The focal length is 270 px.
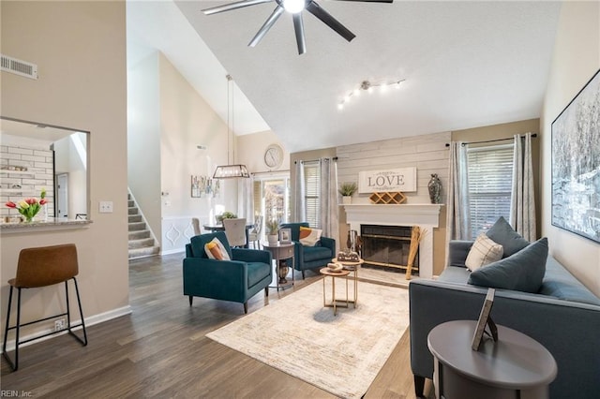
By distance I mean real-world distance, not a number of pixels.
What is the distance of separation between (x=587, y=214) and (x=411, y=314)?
1.32 m

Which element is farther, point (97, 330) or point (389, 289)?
point (389, 289)

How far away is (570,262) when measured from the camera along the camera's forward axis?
7.25 feet

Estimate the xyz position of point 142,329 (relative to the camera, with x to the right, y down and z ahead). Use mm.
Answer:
(-1641, 1349, 2791)

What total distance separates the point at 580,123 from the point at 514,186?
2.37 meters

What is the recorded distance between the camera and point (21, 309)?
2480 millimetres

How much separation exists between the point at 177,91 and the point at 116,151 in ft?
15.9

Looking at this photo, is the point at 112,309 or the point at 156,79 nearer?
the point at 112,309

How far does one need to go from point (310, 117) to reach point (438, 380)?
4.65 meters

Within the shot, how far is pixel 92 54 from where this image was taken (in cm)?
294

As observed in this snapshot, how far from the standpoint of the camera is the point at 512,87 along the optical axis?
362 cm

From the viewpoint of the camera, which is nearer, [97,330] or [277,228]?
[97,330]

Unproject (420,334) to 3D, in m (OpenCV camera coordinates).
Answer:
(0.79, 0.89, 1.76)

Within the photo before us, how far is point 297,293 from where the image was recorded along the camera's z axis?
3814mm

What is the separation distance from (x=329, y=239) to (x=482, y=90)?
3319mm

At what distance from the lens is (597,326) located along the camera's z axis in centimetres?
128

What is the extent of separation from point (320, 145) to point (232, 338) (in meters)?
4.36

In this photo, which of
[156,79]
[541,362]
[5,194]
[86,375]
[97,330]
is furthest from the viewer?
[156,79]

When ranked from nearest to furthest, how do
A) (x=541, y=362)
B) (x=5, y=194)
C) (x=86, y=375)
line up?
(x=541, y=362) < (x=86, y=375) < (x=5, y=194)

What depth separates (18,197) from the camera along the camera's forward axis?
12.0ft

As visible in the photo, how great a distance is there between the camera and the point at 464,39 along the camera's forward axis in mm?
3199

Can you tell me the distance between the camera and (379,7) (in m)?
3.10

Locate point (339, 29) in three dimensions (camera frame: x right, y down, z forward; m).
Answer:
(0.39, -1.67, 2.63)
